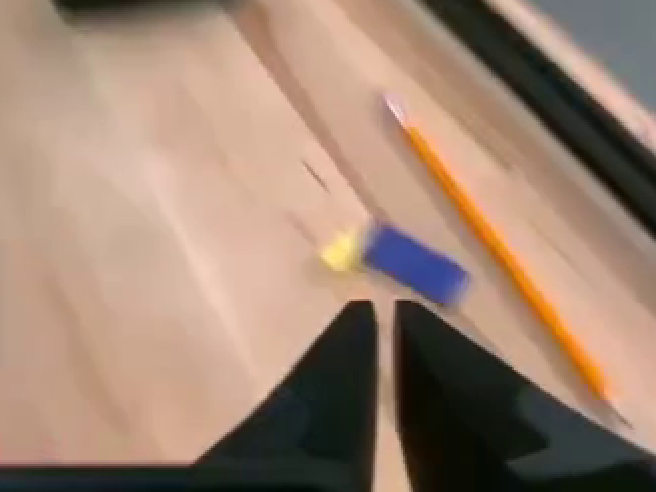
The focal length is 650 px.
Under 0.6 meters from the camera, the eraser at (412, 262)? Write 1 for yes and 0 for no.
1

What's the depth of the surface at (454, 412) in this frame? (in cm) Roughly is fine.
Roughly 7 centimeters from the viewpoint.

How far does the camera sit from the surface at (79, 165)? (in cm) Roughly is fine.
Close to 36 centimeters.

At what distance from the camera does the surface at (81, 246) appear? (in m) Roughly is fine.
It's about 0.33 meters away.

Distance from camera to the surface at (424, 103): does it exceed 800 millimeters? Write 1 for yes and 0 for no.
0

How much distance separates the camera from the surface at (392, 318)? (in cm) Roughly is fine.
Roughly 10 centimeters from the viewpoint.

